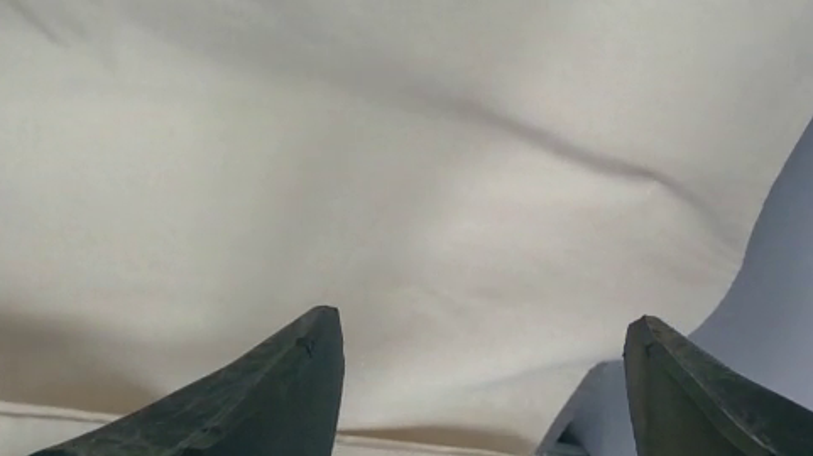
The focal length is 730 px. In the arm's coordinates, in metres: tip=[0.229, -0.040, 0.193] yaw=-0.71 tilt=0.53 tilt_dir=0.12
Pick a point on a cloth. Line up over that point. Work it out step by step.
Cloth: at (229, 76)
Going straight down, the gripper lands at: (325, 93)
Offset right in the picture ≈ -0.035 m
Offset up in the picture ≈ 0.010 m
Picture right, in the arm's axes = (cos(yaw), sin(yaw)) = (cos(-0.71), sin(-0.71)) = (0.758, -0.652)
Picture up, in the arm's axes = (-sin(yaw), cos(yaw)) = (0.652, 0.758)
Move = offset right × picture right + offset up × picture up = -0.035 × (0.758, -0.652) + 0.010 × (0.652, 0.758) = (-0.020, 0.030) m
New position = tip + move = (0.229, -0.040) + (-0.020, 0.030) = (0.209, -0.010) m
Length of the move = √((-0.020)² + 0.030²) = 0.036 m
Lined up before moving (within 0.02 m)? 0.036 ≥ 0.02, so no
